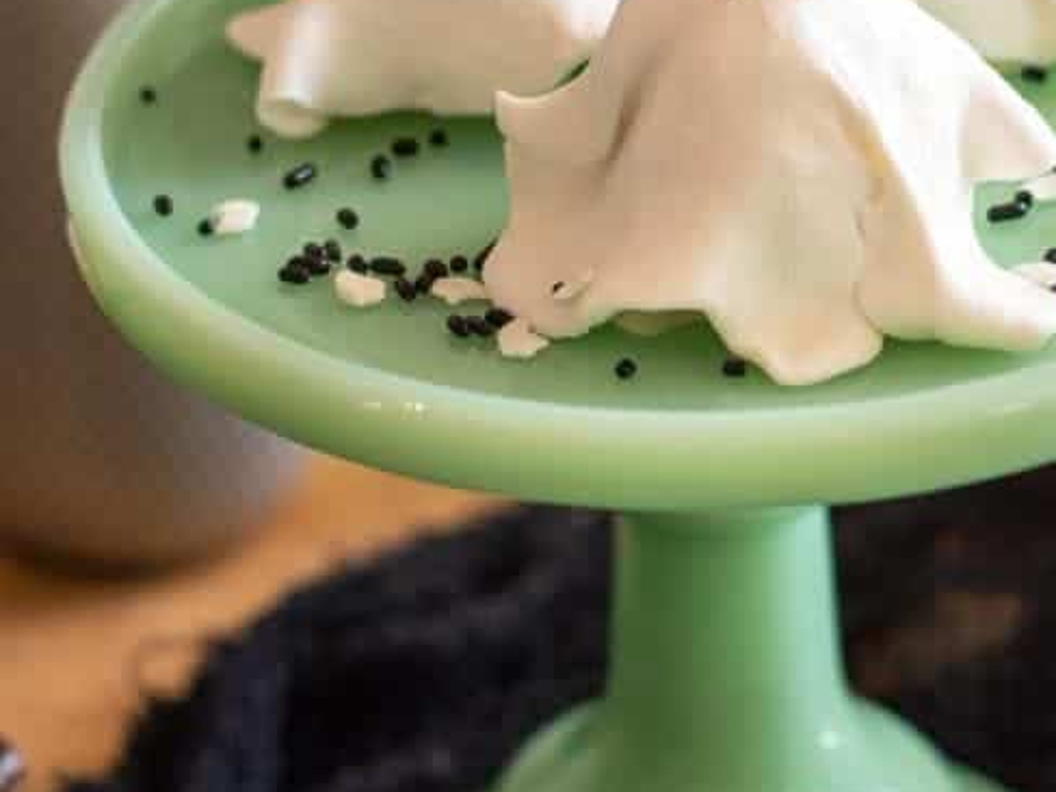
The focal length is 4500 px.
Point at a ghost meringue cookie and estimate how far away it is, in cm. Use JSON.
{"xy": [771, 161], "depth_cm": 69.4}
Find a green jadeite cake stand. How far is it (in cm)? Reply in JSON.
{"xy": [728, 715], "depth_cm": 80.8}
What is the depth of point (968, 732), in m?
0.885
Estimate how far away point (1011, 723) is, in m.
0.886
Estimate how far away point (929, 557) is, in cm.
91.8
